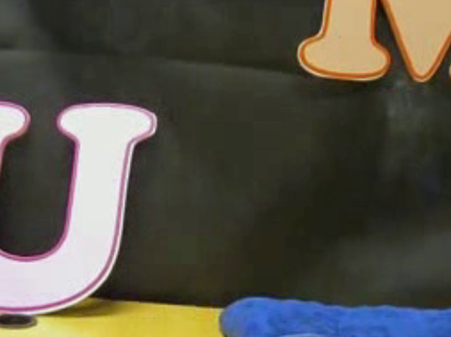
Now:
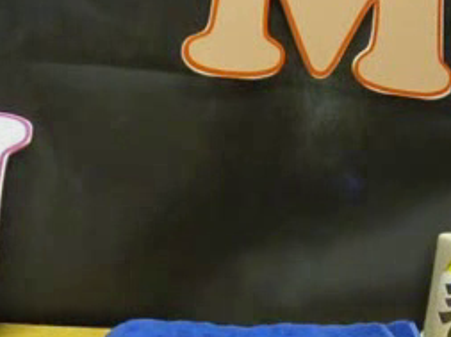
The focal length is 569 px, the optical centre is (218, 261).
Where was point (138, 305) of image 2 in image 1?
[253, 284]
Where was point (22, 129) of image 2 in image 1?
[147, 121]
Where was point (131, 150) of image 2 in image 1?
[249, 143]
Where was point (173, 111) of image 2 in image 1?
[288, 108]
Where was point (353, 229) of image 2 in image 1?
[450, 222]
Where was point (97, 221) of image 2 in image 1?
[216, 208]
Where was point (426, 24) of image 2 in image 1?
out of view
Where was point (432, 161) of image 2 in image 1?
out of view
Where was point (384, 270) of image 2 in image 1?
out of view
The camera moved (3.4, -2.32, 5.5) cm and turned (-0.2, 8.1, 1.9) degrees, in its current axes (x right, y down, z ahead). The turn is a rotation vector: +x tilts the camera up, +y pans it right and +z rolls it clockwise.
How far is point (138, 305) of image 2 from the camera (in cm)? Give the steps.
Match in image 1: (253, 284)
Lens distortion: too large to triangulate
Depth by eye ~ 67.0 cm
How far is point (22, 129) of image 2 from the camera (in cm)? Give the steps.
Match in image 1: (147, 121)
Lens distortion: too large to triangulate
Depth by eye ~ 59.3 cm
